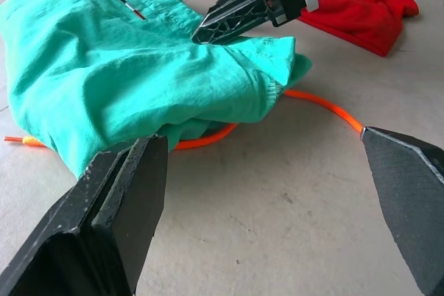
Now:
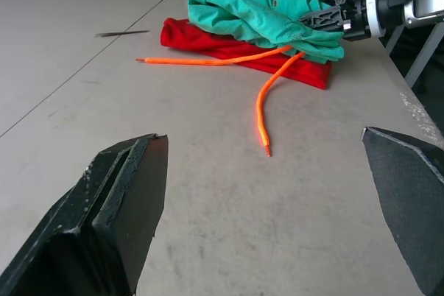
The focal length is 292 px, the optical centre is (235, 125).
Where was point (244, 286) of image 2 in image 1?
[272, 188]
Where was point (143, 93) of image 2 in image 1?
hidden
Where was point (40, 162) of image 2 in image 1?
hidden
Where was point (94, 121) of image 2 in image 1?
hidden
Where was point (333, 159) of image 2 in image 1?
[381, 118]
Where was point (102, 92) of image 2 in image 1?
hidden
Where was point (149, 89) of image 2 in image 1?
hidden
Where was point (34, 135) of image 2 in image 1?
hidden
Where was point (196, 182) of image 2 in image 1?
hidden
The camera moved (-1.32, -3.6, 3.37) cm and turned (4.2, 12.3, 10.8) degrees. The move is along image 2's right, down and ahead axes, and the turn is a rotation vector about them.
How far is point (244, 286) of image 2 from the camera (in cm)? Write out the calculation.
Same point in image 1: (272, 188)
Lens distortion: small
Without the rotation = (272, 188) rotated by (-4.2, -12.3, -10.8) degrees = (223, 208)
Parallax in y = 208 - 286 = -78 px
Pixels from centre = 208 - 125 = 83 px
Depth = (focal length · move down - pixels from centre · move ahead) / parallax = (292 · (-3.6) - 83 · 3.37) / (-78) = (-1051.2 - 279.71) / (-78) = -1330.91 / (-78) = 17.1 cm
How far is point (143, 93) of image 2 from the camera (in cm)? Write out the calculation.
Same point in image 1: hidden, so can't triangulate
Estimated depth ≈ 29.9 cm
